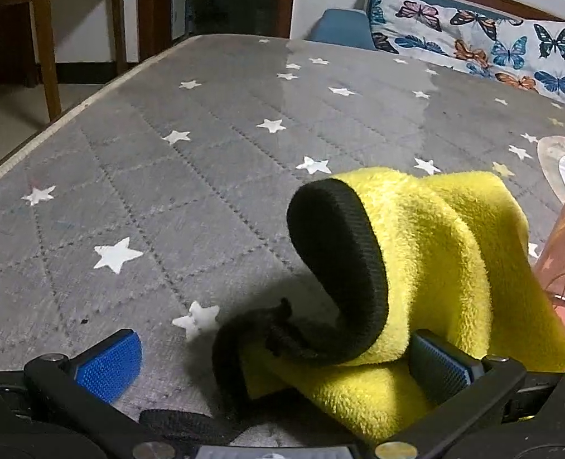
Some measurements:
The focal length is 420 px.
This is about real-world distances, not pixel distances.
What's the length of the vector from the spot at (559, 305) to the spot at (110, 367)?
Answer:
168 millimeters
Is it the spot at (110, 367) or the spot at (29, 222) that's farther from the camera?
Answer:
the spot at (29, 222)
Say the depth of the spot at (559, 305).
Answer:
140 millimeters
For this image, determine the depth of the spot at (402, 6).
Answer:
1596 millimeters
